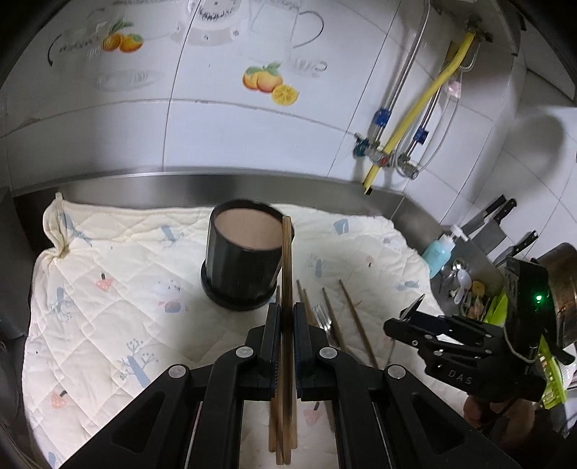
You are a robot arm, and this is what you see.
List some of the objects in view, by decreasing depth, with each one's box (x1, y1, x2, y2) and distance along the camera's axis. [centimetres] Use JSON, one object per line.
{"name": "metal fork", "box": [311, 304, 340, 432], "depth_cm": 32.1}
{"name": "metal fork", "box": [312, 304, 363, 363], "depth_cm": 32.0}
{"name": "black cylindrical container", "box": [201, 200, 283, 311], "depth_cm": 24.2}

